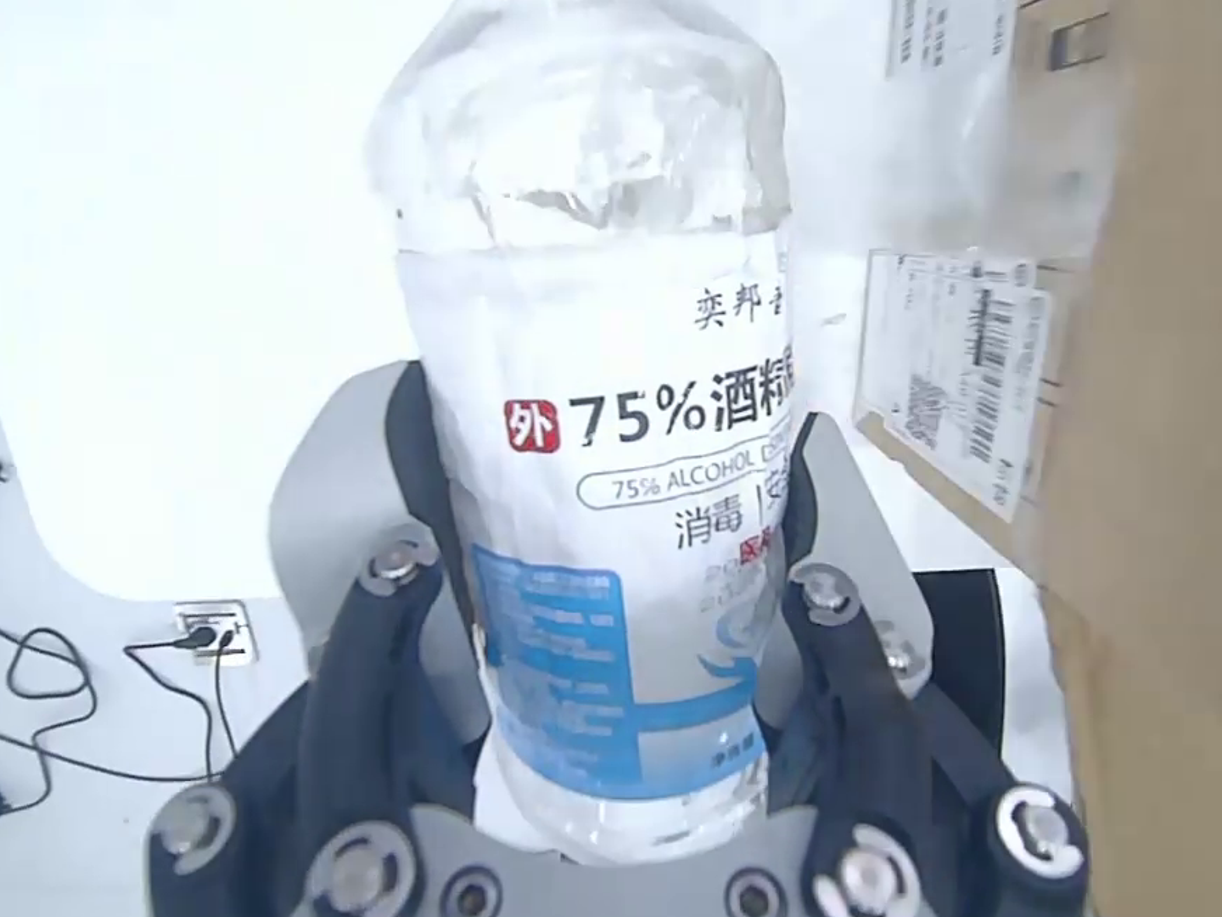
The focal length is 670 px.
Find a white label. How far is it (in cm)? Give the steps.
Position in the image: (959, 327)
Edges: (943, 472), (964, 254)
Size in pixels = √((964 - 943)² + (472 - 254)²) = 219 px
Actual size ≈ 8.1 cm
Distance from the camera = focal length × actual size / size in pixels = 670 × 8.1 / 219 = 24.8 cm
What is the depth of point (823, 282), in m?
0.330
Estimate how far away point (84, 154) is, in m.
0.293
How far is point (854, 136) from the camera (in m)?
0.308
